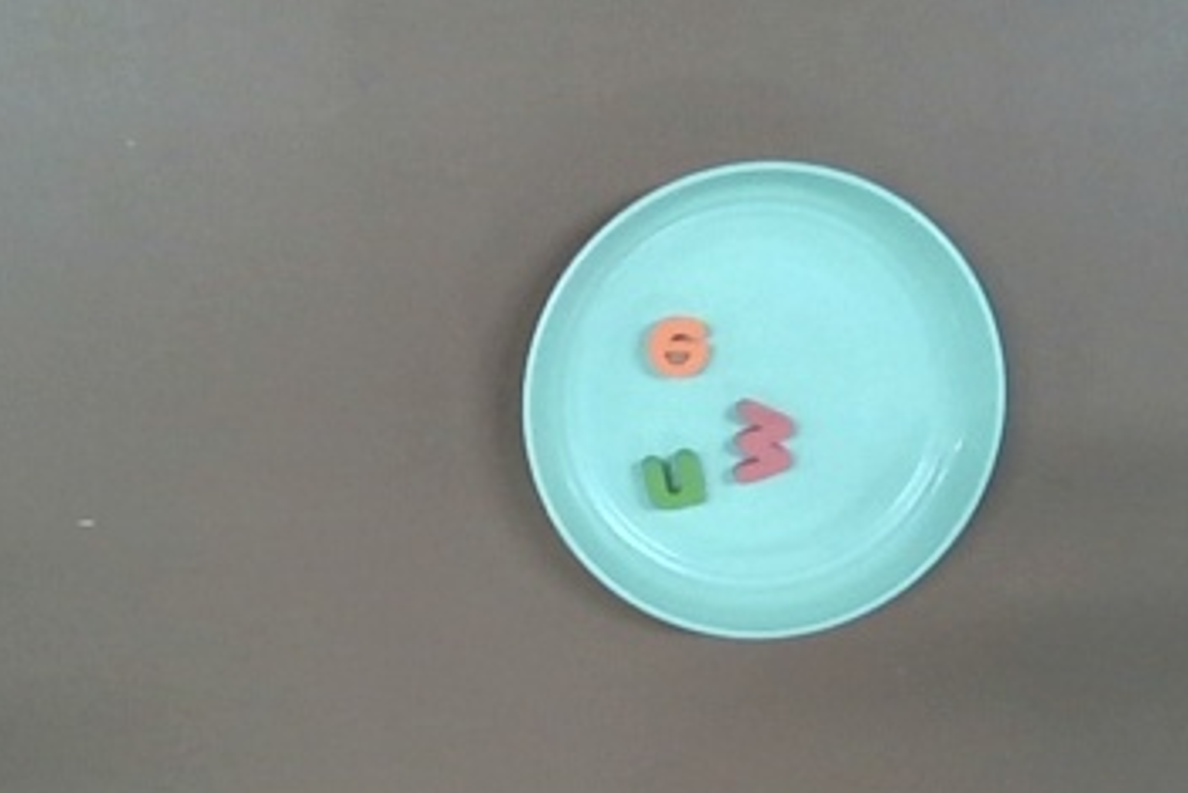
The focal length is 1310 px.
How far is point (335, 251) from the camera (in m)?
0.545
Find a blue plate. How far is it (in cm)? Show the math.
Pixel: (794, 288)
Edges: (524, 399), (1004, 399)
Apparent span = 1004 - 524 = 480 px
Actual span: about 19.8 cm
Depth = focal length * actual span / apparent span = 1310 * 19.8 / 480 = 54.0 cm
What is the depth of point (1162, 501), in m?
0.574
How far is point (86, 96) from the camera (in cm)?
52.9
